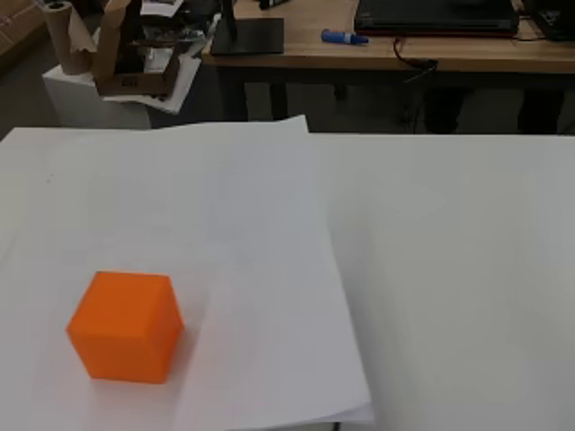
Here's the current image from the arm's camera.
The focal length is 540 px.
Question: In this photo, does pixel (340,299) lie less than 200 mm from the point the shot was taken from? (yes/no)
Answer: no

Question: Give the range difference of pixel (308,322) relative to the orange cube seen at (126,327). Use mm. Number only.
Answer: 45

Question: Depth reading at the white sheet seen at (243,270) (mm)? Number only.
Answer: 346

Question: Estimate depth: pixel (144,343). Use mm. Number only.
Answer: 266

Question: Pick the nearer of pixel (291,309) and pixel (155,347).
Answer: pixel (155,347)

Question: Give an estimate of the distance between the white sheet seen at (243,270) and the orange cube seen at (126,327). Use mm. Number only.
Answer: 96

